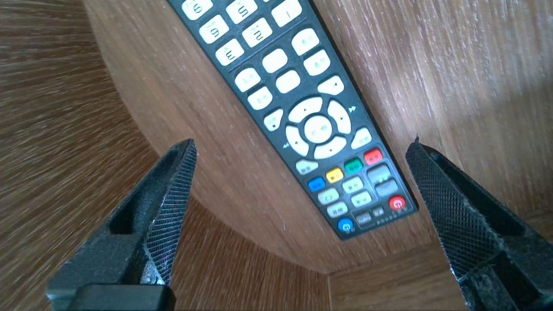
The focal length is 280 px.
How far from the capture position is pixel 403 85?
0.448 ft

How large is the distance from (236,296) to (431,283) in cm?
10.9

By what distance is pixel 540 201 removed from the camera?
15.9 centimetres

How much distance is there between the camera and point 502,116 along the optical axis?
14.0cm

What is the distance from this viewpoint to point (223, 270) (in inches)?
6.17

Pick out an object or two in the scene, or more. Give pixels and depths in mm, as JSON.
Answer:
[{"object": "black remote control", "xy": [302, 108], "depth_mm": 131}, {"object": "open wooden drawer", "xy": [194, 108], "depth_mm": 152}]

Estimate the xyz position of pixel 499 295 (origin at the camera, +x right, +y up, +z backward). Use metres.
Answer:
(0.054, -0.034, -0.067)

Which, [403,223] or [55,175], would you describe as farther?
[403,223]

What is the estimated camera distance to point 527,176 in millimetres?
153

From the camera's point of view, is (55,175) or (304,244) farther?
(304,244)

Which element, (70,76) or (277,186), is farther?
(277,186)

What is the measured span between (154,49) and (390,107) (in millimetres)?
123

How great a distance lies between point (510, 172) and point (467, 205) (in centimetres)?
10.6

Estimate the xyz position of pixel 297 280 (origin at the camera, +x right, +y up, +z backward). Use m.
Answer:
(0.013, -0.081, -0.180)

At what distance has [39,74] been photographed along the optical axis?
11.0cm

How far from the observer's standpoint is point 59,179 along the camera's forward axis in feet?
0.352

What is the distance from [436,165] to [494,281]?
38mm

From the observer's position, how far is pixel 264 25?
0.115 metres
